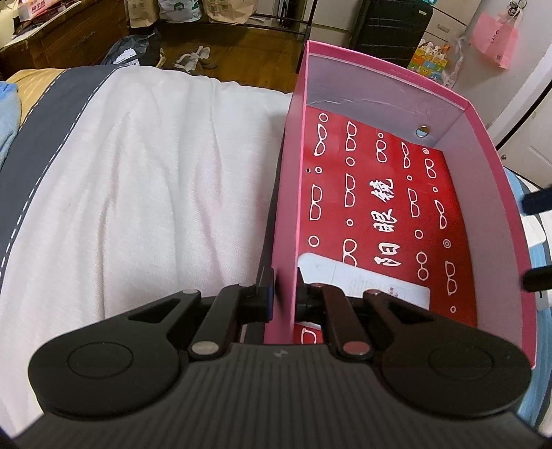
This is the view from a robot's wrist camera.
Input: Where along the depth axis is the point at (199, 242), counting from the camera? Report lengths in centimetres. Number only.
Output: 22.9
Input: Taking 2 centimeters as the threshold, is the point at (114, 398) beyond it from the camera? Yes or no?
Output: Yes.
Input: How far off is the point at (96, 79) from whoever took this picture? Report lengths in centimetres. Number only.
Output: 31.2
